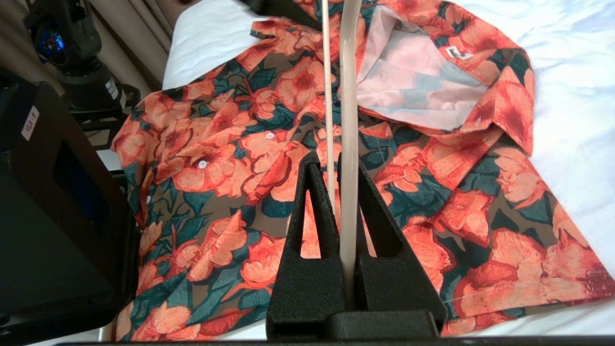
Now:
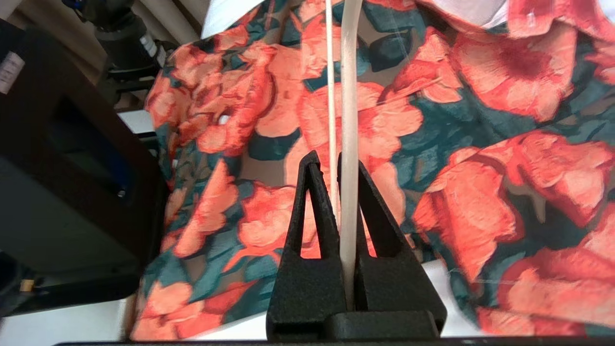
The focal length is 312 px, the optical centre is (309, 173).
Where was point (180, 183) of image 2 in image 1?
[155, 217]
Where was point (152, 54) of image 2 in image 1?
[114, 97]
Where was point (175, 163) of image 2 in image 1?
[149, 199]
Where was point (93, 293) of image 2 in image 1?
[66, 326]
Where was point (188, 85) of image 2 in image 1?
[156, 128]
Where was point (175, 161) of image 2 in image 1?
[148, 197]
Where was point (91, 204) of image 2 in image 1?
[81, 237]
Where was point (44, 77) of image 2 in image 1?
[51, 125]
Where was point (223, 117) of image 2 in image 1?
[201, 162]
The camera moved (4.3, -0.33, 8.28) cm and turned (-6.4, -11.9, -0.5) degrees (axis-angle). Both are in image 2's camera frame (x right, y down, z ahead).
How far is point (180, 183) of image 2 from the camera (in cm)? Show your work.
In image 1: (155, 217)
Lens distortion: small
Without the rotation = (155, 217) rotated by (6.4, 11.9, 0.5) degrees = (230, 179)
Disparity in x = 230 − 180 = 50 px
Pixels from centre = 230 − 309 = -79 px
Depth = (focal length × move right − pixels from centre × move ahead) ÷ disparity = (312 × 4.3 − (-79) × 8.28) ÷ 50 = (1341.6 − (-654.12)) ÷ 50 = 1995.72 ÷ 50 = 39.9 cm
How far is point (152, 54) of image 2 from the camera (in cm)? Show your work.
In image 1: (114, 97)
Lens distortion: small
Without the rotation = (114, 97) rotated by (6.4, 11.9, 0.5) degrees = (191, 67)
Disparity in x = 191 − 152 = 39 px
Pixels from centre = 191 − 309 = -118 px
Depth = (focal length × move right − pixels from centre × move ahead) ÷ disparity = (312 × 4.3 − (-118) × 8.28) ÷ 39 = (1341.6 − (-977.04)) ÷ 39 = 2318.64 ÷ 39 = 59.5 cm
